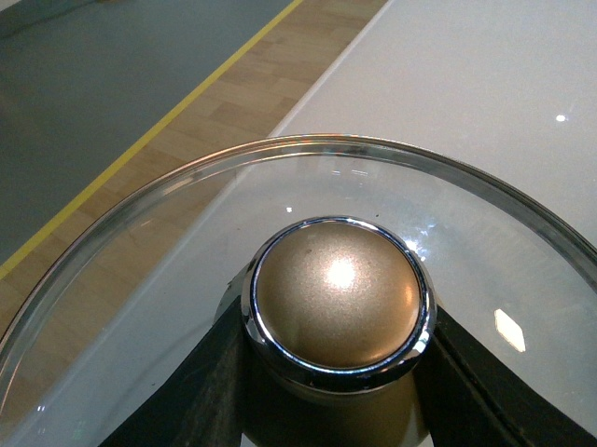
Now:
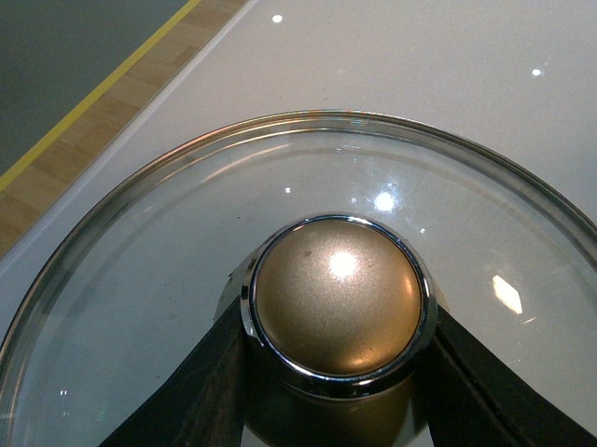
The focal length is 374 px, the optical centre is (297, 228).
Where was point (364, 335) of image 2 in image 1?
moved
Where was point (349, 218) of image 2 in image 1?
moved
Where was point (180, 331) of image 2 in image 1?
hidden
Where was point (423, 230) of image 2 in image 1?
hidden
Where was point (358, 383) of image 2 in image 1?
moved
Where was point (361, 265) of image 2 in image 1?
moved
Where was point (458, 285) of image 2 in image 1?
hidden
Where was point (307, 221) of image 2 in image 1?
moved
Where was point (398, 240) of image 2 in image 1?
on the gripper
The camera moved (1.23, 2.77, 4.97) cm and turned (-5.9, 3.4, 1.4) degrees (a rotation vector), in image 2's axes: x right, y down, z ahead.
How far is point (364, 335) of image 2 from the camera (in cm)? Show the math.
Same point in image 1: it moved, so can't triangulate
Depth: about 7.6 cm
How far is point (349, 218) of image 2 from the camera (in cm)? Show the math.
Same point in image 1: it moved, so can't triangulate
Depth: about 9.4 cm
